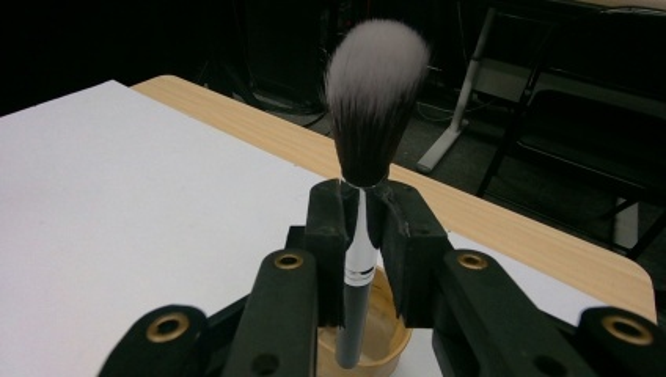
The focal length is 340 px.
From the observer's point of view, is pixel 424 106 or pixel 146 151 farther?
pixel 424 106

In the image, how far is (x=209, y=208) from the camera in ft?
1.221

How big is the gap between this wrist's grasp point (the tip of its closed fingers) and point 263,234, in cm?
25.1

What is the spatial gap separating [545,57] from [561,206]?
2.585 ft

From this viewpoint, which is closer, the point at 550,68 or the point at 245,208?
the point at 245,208

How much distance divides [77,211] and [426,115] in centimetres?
179.7

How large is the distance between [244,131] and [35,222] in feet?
0.890

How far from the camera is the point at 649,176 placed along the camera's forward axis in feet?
2.734

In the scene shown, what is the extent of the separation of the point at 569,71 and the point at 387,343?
90.9 cm

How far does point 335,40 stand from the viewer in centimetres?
176.1

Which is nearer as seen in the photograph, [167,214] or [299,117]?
[167,214]

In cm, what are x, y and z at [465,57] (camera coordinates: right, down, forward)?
(71.6, -70.3, 182.7)

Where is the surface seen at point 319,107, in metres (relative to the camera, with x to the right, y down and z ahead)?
(-0.066, -0.417, 1.771)

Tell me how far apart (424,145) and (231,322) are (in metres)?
1.707

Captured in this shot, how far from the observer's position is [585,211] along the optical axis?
4.514 feet

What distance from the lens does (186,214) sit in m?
0.363

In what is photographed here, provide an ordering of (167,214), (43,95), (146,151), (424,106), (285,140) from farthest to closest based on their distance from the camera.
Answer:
(424,106) → (43,95) → (285,140) → (146,151) → (167,214)

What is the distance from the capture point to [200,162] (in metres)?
0.430

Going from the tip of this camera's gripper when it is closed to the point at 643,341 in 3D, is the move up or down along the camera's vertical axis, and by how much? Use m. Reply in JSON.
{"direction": "down", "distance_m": 0.018}

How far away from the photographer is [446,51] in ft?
6.182

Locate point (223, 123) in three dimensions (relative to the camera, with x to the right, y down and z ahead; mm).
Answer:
(-170, -101, 534)

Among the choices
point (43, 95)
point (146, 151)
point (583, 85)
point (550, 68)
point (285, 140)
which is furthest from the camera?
point (583, 85)

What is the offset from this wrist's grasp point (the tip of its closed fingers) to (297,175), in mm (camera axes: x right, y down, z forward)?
(-51, -22, 307)

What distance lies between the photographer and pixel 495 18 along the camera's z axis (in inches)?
55.65

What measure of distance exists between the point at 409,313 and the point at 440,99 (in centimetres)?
214.1

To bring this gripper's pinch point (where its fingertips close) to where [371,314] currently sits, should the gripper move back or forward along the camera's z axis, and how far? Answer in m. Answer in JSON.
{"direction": "forward", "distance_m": 0.149}

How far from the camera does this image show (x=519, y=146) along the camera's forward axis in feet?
3.129
